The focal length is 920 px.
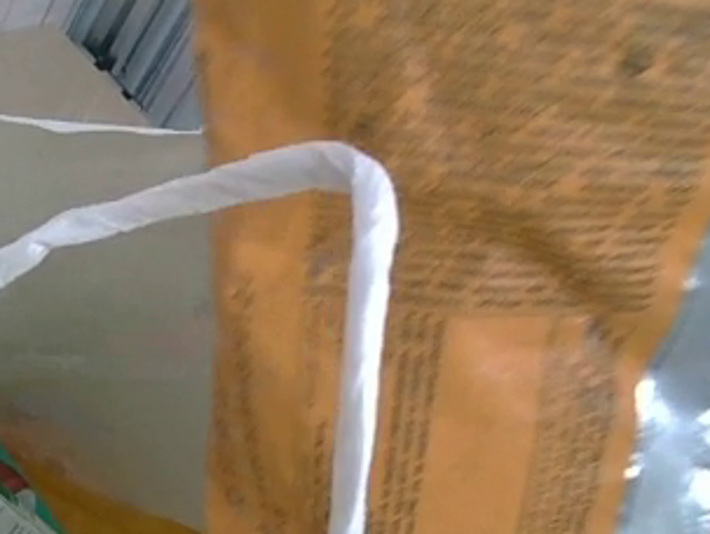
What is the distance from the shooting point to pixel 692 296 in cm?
12.8

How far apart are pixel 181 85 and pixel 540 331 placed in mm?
604

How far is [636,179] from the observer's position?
11.6cm

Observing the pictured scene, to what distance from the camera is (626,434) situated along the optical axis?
0.442ft

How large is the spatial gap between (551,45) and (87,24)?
0.614m

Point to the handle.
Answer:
(357, 361)

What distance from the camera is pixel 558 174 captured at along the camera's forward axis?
116 millimetres

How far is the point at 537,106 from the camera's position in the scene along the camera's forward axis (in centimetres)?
11.3

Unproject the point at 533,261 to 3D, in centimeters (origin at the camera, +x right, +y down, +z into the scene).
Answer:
(2.3, -0.1, 12.1)

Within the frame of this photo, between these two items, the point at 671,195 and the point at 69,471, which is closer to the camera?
the point at 671,195

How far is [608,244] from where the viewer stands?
120mm

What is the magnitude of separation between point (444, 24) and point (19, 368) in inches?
10.14

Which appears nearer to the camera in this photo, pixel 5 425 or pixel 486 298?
pixel 486 298

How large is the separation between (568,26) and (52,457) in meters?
0.291

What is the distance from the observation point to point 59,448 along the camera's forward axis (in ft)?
1.118

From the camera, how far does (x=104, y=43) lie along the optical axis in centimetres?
67.7

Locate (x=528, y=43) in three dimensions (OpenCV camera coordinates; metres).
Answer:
(0.020, -0.026, 0.110)

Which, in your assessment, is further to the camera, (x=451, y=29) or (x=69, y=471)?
(x=69, y=471)
